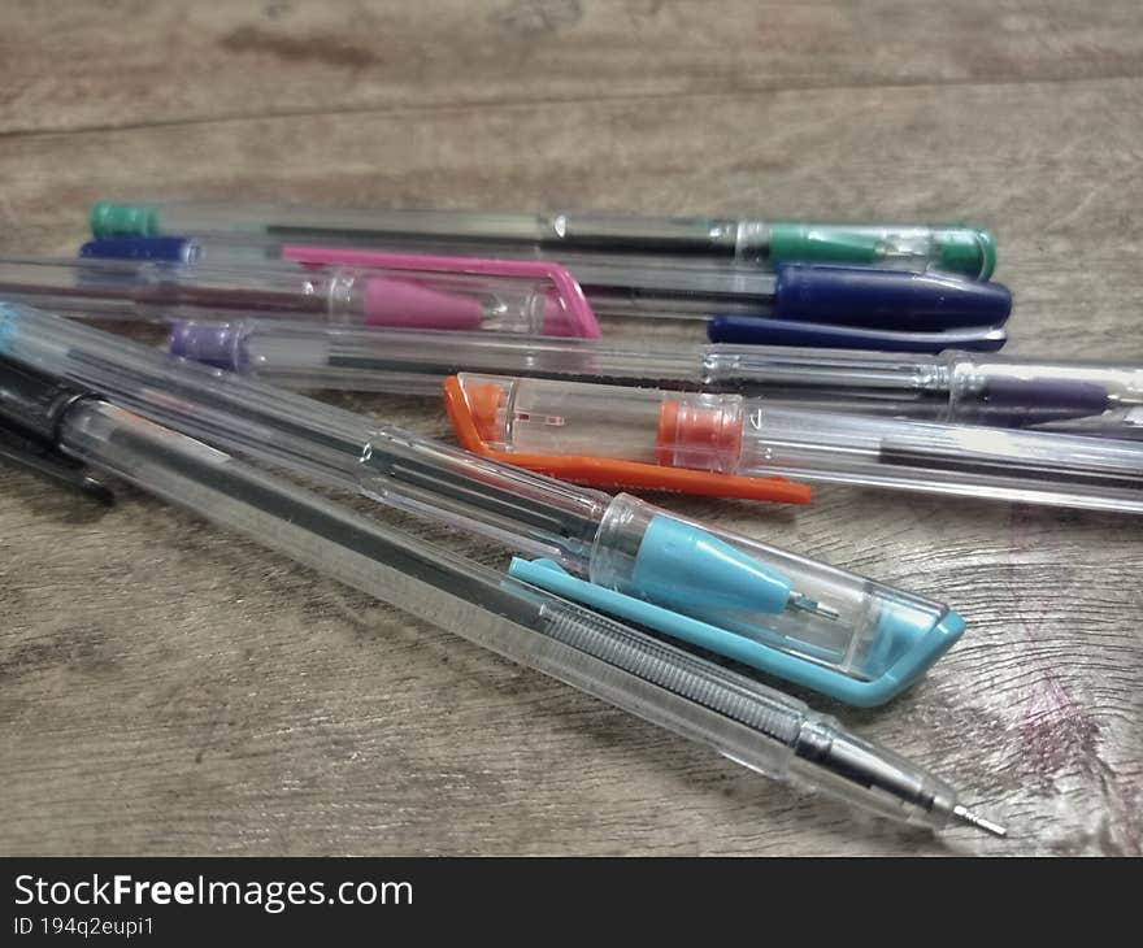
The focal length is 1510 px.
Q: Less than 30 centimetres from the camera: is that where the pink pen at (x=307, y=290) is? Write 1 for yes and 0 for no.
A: 1
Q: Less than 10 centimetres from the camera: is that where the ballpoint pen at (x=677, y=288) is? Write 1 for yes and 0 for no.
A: 0
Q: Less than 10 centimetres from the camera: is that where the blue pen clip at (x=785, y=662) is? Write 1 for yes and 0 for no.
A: 0
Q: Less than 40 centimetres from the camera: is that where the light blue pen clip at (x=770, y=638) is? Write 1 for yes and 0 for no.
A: 1
